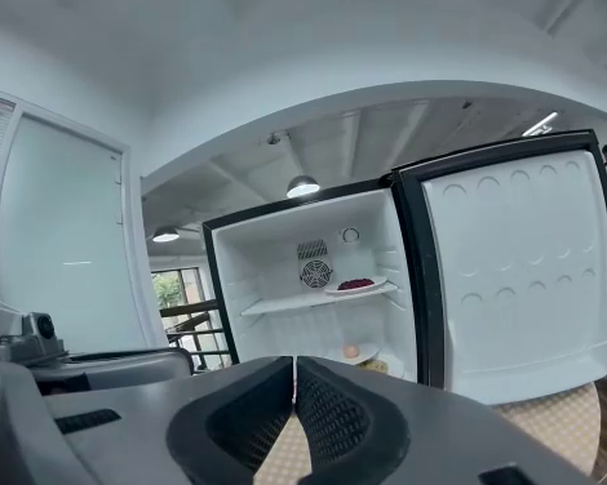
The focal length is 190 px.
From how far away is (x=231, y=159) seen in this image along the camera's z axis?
3.303 meters

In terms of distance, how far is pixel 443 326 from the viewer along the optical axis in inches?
10.84

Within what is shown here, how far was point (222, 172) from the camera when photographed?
3.306 m

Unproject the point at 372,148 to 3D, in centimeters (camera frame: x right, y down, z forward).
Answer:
(152.6, -209.1, 407.7)

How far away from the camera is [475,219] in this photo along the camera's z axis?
0.832ft

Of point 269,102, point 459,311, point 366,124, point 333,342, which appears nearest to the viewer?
point 459,311

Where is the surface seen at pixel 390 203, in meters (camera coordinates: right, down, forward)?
(0.165, -0.076, 0.355)

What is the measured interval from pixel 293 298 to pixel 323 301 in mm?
125

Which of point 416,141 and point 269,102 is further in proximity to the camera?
point 416,141

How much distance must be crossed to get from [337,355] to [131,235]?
1.662 meters

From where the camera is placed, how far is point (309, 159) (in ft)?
13.754

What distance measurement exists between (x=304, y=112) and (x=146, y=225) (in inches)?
152.34

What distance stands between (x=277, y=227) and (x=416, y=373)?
451 millimetres

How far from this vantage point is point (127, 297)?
3.509 feet

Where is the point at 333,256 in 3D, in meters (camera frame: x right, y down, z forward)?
(0.089, 0.039, 0.569)

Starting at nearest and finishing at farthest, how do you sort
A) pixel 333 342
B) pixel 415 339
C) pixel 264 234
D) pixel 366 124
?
pixel 415 339
pixel 264 234
pixel 333 342
pixel 366 124

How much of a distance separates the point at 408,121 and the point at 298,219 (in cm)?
403.8

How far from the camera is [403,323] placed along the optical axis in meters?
0.371

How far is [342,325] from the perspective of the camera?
54.8 cm

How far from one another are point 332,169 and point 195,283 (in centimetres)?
423.5

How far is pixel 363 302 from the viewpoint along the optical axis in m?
0.545

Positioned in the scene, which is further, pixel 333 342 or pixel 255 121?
pixel 255 121

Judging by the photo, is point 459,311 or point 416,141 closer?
point 459,311
